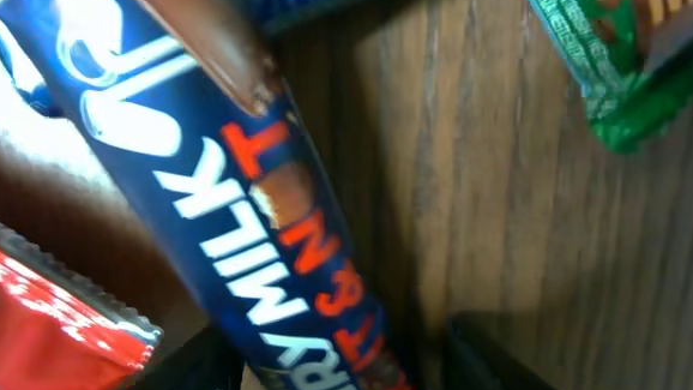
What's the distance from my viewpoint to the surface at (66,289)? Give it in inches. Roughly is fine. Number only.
3
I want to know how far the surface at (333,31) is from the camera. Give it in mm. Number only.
81
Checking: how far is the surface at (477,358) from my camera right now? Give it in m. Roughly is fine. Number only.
0.07
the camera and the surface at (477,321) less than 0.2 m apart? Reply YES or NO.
YES
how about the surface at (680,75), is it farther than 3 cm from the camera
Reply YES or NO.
YES
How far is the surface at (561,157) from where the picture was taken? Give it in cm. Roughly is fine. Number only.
9
